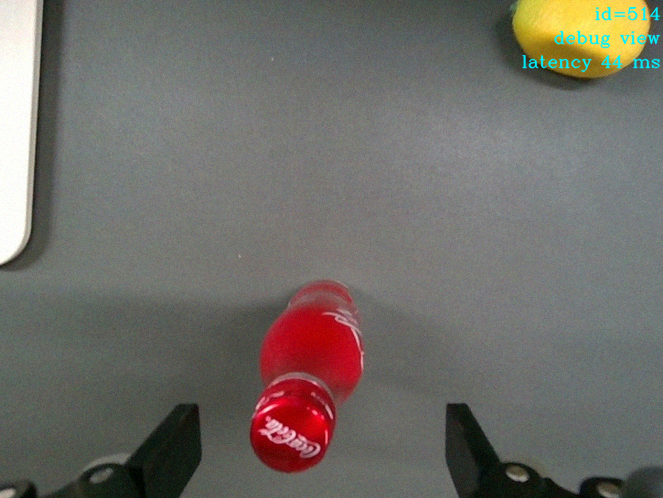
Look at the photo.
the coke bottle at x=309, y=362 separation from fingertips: 0.9 inches
